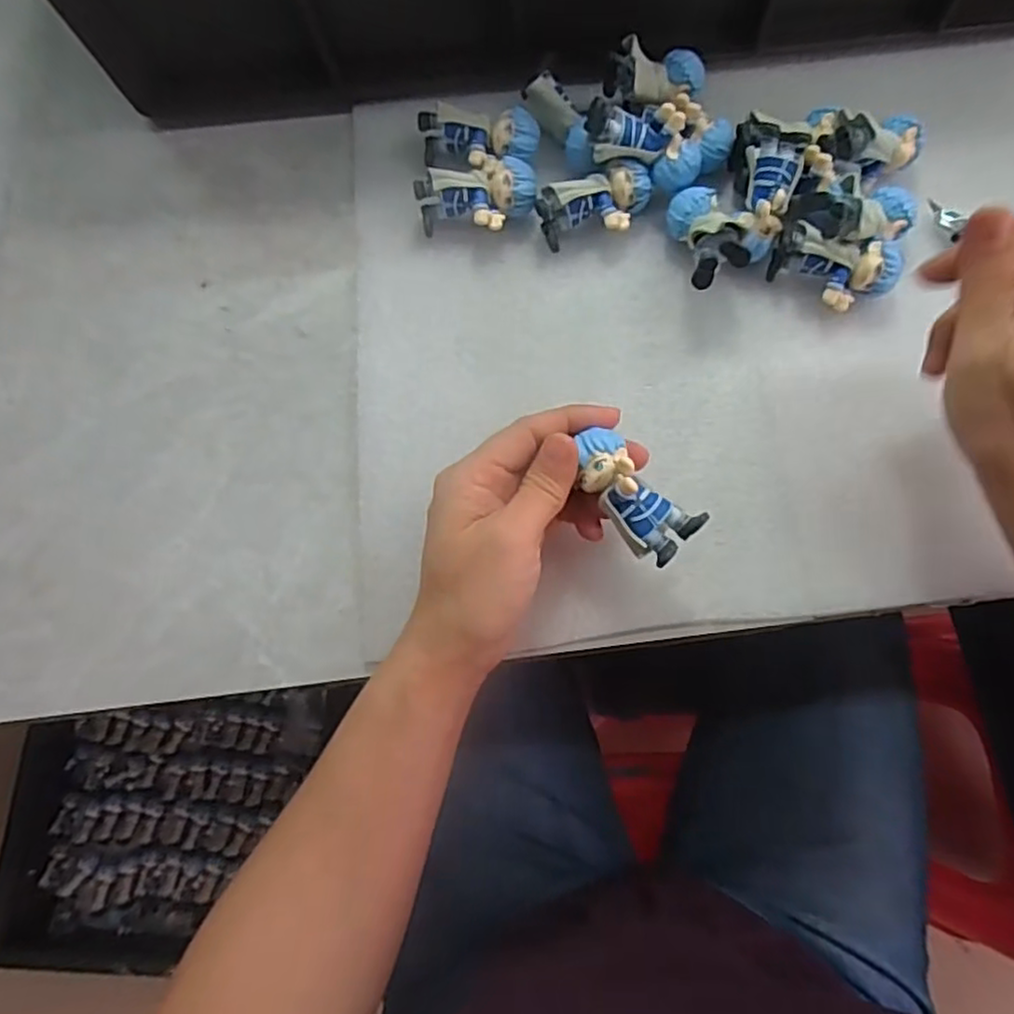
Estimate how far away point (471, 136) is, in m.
0.35
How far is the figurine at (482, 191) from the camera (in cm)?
35.5
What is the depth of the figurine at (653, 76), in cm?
36.1
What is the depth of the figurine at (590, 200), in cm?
35.4
